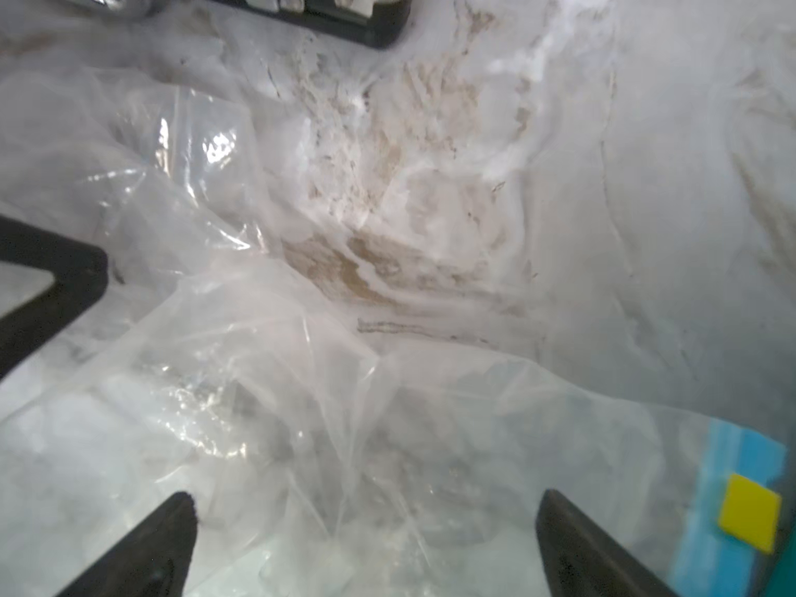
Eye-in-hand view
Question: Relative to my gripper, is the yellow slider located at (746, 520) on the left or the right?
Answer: right

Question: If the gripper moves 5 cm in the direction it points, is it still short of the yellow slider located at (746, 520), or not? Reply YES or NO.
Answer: NO

